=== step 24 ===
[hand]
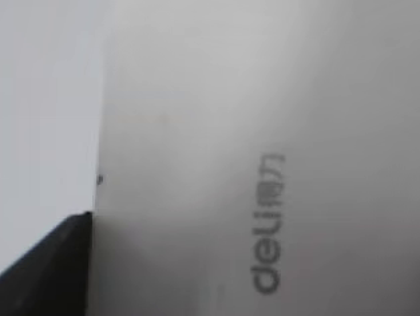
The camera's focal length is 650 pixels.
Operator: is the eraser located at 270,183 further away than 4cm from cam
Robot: yes
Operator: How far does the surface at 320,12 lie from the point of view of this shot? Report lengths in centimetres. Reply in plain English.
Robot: Roughly 11.0cm from the viewpoint.
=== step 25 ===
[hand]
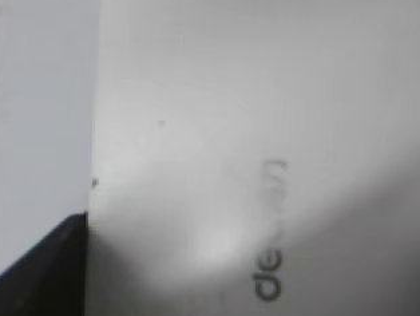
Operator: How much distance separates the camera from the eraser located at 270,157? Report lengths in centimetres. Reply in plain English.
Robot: Roughly 10.3cm from the viewpoint.
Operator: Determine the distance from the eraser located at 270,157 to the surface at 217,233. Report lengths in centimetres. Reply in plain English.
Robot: It's about 1.4cm.
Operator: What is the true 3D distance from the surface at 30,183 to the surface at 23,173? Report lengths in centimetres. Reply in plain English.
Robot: That's roughly 0.3cm.
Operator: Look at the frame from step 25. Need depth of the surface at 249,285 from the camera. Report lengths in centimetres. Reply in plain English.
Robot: The depth is 10.1cm.
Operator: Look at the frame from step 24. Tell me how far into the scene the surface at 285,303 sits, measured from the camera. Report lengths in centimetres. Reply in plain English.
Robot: The depth is 10.3cm.
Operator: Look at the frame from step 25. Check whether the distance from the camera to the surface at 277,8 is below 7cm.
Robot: no
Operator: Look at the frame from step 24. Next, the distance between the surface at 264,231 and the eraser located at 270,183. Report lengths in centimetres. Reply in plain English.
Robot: Best guess: 0.8cm.
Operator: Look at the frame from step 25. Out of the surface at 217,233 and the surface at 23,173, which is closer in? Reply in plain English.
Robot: The surface at 217,233 is the nearer one.
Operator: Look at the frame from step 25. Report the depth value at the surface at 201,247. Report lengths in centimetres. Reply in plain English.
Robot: That's 10.3cm.
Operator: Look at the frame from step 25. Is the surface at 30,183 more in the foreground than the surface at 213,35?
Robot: no
